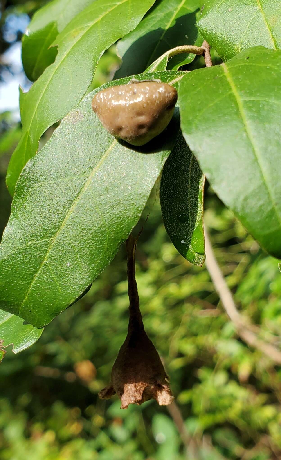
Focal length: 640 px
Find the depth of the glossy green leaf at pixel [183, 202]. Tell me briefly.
Maybe 4.3 inches.
